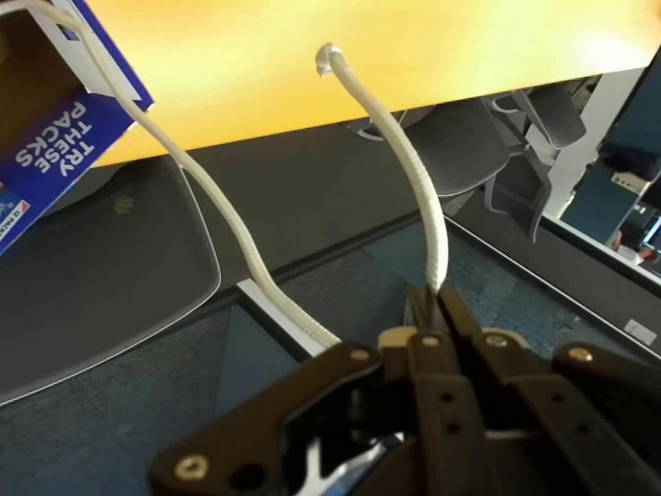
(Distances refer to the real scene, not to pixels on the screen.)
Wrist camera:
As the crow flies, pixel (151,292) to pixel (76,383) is 2048 millimeters.
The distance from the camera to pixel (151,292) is 734 millimeters.
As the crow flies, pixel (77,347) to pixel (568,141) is 1840 millimeters.
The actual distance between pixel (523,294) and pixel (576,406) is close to 5054 millimeters.
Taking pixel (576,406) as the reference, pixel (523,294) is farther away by 4701 millimeters.
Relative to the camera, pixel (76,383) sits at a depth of 2448 millimeters.
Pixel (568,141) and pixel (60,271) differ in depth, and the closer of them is pixel (60,271).
